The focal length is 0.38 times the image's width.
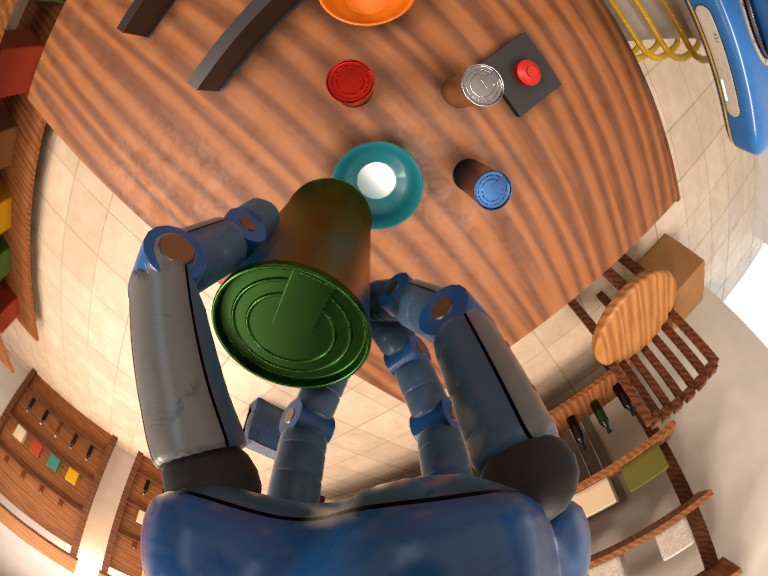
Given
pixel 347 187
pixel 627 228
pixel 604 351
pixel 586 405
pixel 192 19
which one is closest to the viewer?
pixel 347 187

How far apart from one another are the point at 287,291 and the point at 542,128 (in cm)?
52.6

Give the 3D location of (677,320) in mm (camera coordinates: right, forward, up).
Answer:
(1643, 1039, -182)

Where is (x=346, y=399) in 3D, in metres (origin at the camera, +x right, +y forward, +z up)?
(-0.277, 2.042, -0.823)

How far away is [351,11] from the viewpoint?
0.29m

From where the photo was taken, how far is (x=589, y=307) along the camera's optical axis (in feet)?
5.58

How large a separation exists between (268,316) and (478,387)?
7.1 cm

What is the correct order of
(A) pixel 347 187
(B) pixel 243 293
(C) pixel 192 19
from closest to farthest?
(B) pixel 243 293 < (A) pixel 347 187 < (C) pixel 192 19

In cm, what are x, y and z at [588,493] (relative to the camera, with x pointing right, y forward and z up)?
(132.3, 122.8, -132.9)

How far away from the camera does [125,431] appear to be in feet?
8.58

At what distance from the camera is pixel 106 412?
2372mm

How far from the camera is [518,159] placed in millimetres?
440

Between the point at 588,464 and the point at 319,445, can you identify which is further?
the point at 588,464

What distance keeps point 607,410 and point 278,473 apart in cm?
297.5

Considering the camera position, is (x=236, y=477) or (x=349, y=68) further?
(x=349, y=68)

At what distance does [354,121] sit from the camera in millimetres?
402

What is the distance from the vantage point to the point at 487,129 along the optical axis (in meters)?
0.41

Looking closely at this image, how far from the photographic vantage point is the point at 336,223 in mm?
117

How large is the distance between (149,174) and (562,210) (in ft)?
2.66

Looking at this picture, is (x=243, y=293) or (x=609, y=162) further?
(x=609, y=162)

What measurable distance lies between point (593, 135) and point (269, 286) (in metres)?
0.62

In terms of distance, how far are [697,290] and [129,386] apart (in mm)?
4831

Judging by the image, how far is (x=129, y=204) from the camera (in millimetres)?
427
